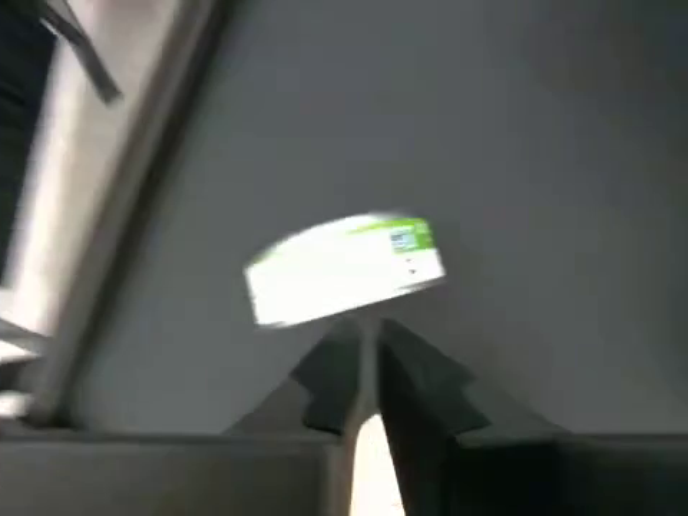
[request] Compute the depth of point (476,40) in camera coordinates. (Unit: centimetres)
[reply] I'd say 25.0cm.
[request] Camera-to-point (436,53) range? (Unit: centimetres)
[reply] Looks like 25.4cm.
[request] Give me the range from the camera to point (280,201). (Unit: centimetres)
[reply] Roughly 26.1cm from the viewpoint.
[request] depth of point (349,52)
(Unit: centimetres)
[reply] That's 26.2cm.
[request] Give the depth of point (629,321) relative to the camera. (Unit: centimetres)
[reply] 23.0cm from the camera.
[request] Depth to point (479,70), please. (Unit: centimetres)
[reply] Somewhere near 25.0cm.
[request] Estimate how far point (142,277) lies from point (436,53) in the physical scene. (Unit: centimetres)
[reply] It comes to 21.0cm.
